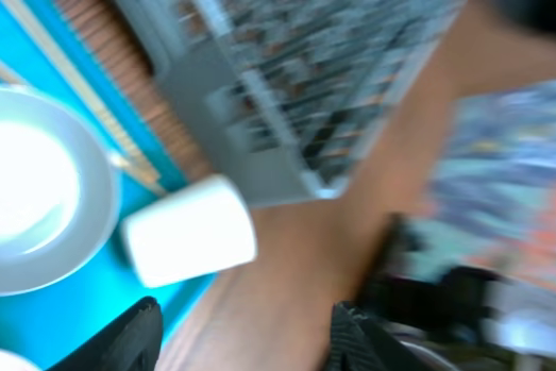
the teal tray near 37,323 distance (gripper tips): 9 inches.
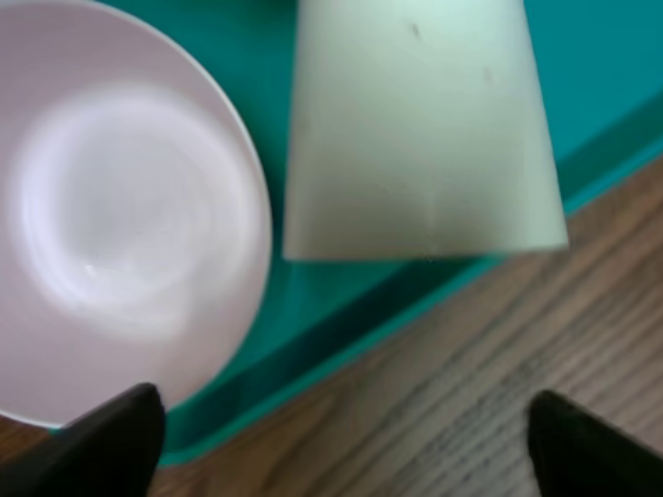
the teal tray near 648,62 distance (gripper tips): 6 inches.
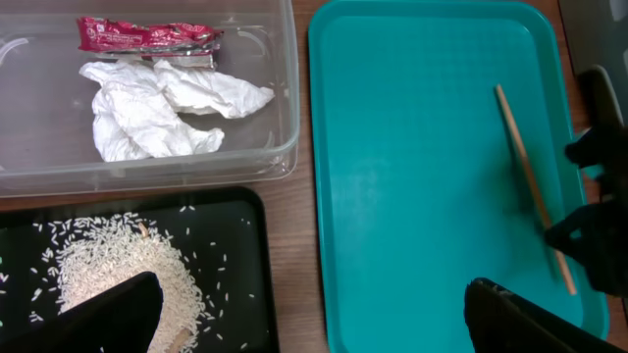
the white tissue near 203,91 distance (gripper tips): 10 inches.
